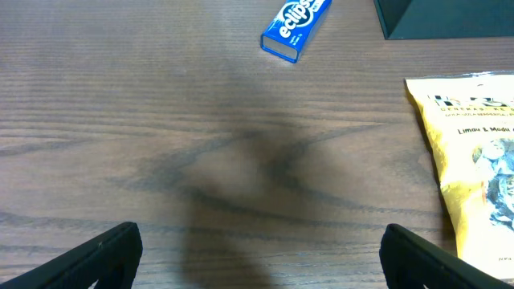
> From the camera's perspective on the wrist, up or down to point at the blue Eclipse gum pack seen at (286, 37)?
up
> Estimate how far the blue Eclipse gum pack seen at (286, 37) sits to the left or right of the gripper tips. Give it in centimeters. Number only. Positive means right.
2.4
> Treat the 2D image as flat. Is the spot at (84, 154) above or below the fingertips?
above
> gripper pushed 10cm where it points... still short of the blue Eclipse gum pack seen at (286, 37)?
yes
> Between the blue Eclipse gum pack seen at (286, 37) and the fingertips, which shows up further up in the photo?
the blue Eclipse gum pack seen at (286, 37)
